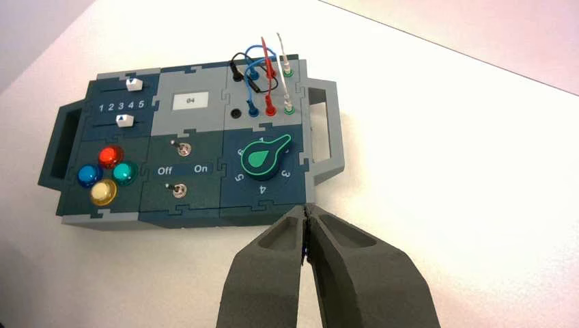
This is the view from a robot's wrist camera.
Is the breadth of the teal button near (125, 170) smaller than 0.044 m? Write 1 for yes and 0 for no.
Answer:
1
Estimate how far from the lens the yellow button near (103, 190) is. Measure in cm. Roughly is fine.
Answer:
Its depth is about 35 cm.
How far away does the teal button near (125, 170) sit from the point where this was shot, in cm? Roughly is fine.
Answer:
I'd say 35 cm.
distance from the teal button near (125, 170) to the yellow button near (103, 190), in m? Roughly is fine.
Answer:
Estimated: 0.03 m.
